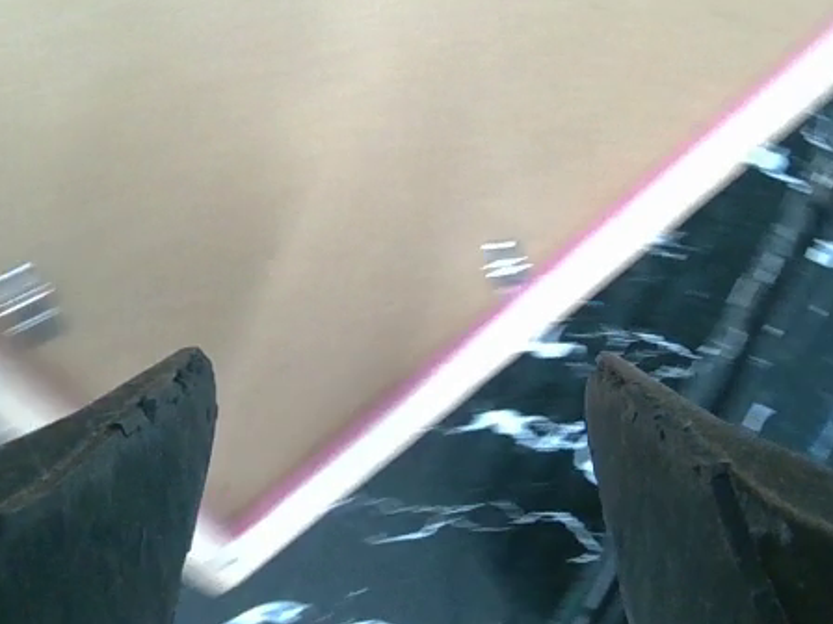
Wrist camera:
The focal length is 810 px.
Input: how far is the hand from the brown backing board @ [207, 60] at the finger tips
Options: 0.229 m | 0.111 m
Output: 0.111 m
